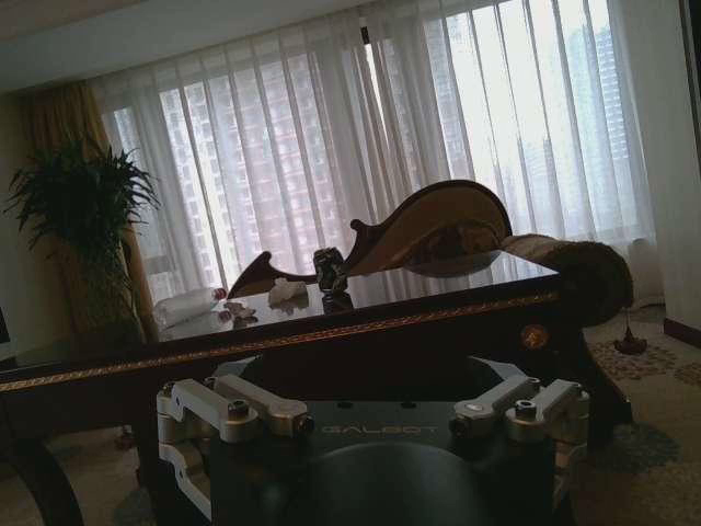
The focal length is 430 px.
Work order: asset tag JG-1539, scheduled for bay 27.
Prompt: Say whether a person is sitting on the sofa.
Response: No, nobody is sitting there

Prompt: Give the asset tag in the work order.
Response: JG-1539

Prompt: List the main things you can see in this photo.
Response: A dark table with a bottle, a can and crumpled white items on it, a chaise-style sofa, a tall plant, sheer curtains and a robot gripper.

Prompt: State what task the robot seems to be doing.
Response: Apparently clearing items off a table

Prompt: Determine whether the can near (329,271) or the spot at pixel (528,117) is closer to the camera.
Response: the can near (329,271)

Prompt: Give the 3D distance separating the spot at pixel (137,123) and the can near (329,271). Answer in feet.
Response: ~9.1 ft

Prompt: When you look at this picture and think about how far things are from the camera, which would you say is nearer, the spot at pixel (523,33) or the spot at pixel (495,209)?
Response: the spot at pixel (495,209)

